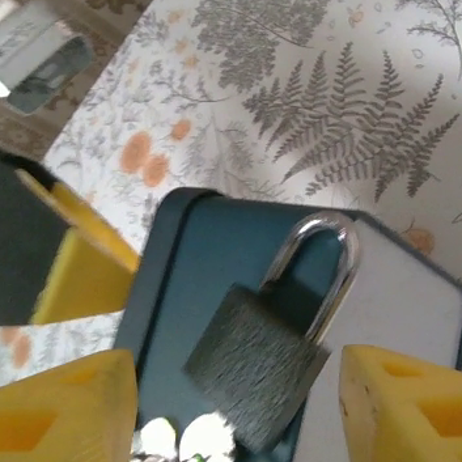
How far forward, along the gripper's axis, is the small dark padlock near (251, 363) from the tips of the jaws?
2.4 cm.
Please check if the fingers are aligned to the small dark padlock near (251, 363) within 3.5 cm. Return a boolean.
True
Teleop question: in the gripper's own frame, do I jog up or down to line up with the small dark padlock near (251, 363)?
Down.
